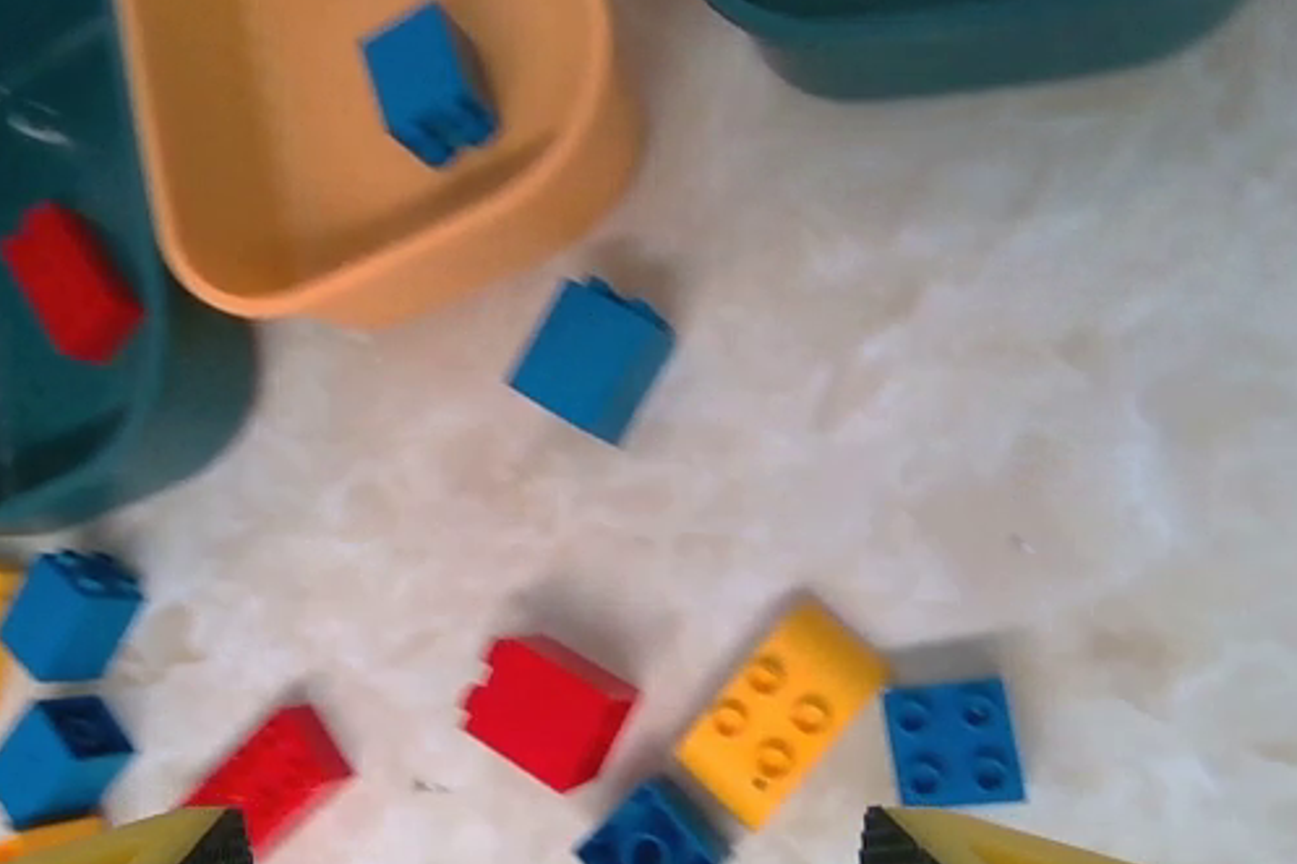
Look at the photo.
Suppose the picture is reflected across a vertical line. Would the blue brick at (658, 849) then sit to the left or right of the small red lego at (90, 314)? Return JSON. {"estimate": "left"}
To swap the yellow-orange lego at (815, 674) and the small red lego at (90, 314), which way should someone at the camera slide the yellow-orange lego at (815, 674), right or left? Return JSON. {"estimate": "left"}
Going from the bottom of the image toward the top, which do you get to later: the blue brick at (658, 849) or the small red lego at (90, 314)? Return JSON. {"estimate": "the small red lego"}
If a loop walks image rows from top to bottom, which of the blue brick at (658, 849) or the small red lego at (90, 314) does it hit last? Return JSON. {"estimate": "the blue brick"}
